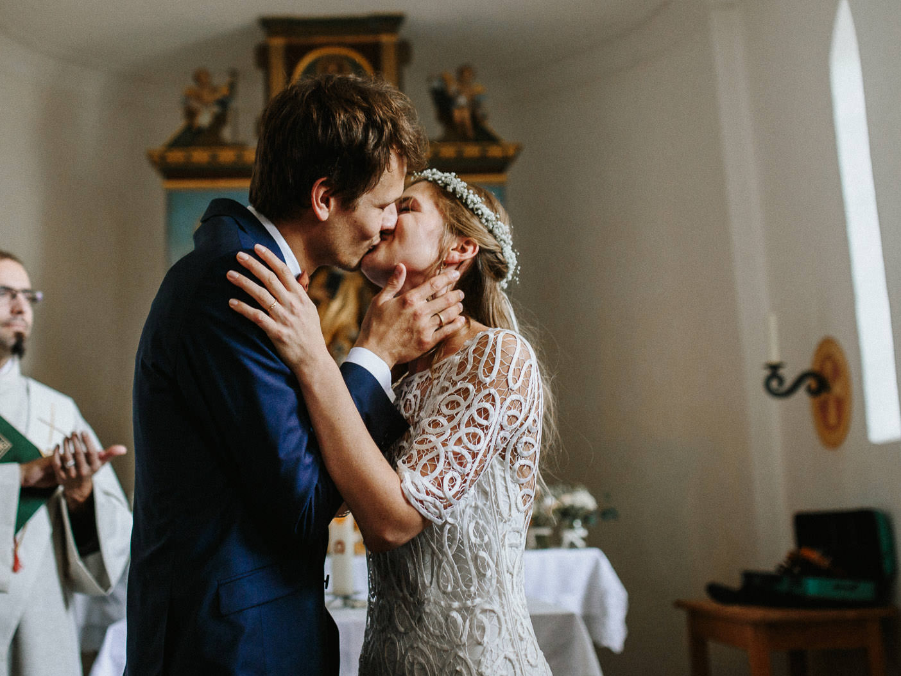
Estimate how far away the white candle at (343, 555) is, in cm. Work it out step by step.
Opposite edges: (341, 515), (342, 597)
Actual span ≈ 27.4 cm
Apparent span = √((342 - 341)² + (597 - 515)²) = 82 px
Focal length ≈ 1120 px
Distance = focal length × actual span / apparent span = 1120 × 27.4 / 82 = 374.2 cm
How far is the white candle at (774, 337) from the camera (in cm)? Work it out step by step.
Opposite edges: (774, 312), (773, 362)
Actual span ≈ 24.8 cm
Apparent span = √((774 - 773)² + (362 - 312)²) = 50 px
Distance = focal length × actual span / apparent span = 1120 × 24.8 / 50 = 555.5 cm
